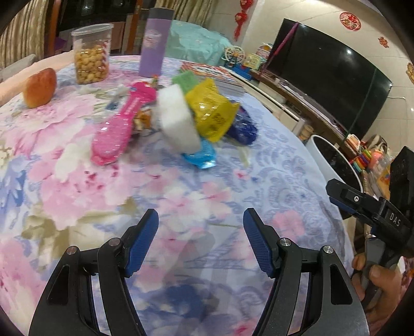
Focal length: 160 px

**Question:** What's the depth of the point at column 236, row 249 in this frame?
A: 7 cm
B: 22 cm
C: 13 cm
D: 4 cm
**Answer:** C

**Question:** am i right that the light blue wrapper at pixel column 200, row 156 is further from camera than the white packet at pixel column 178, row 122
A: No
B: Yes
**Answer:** B

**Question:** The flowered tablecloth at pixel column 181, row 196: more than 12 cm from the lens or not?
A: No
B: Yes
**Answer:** B

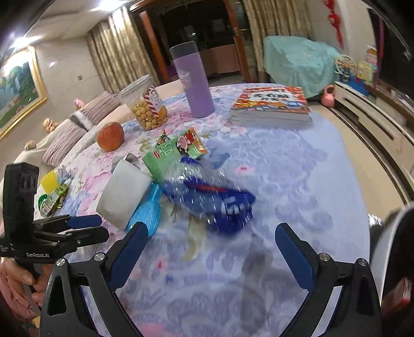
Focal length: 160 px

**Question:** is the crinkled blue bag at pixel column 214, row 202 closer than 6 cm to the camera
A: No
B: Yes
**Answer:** A

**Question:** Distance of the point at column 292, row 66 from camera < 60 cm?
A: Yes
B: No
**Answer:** B

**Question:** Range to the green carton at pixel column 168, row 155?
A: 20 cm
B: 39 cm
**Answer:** A

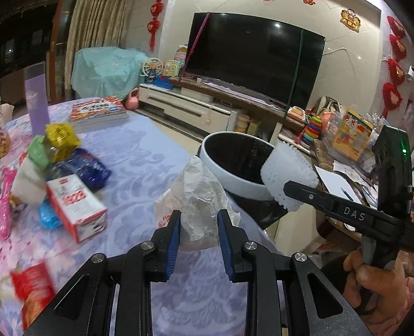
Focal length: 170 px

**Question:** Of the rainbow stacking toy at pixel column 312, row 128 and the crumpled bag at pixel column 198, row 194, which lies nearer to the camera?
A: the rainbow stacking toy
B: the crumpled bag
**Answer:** B

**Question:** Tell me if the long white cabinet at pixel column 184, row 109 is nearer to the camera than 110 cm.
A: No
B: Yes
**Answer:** A

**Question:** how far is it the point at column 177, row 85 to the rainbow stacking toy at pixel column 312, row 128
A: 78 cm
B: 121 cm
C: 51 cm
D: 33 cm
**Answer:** B

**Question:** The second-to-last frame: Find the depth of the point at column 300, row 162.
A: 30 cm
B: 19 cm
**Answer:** B

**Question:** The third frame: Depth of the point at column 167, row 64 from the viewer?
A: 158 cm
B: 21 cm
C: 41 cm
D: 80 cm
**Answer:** A

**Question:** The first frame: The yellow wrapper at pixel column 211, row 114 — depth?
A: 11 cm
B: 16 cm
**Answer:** B

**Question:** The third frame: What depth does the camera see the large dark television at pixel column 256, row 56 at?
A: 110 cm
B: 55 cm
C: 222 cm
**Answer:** A

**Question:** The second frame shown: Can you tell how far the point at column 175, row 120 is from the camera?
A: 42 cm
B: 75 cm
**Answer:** A

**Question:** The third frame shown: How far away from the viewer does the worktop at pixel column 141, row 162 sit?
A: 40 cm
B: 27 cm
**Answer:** B

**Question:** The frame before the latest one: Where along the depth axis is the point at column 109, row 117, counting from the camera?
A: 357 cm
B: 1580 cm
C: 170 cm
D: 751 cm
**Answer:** C

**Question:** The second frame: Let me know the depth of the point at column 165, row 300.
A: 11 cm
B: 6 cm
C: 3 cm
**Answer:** A

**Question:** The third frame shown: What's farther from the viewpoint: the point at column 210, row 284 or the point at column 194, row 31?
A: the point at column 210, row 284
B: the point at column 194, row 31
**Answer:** B

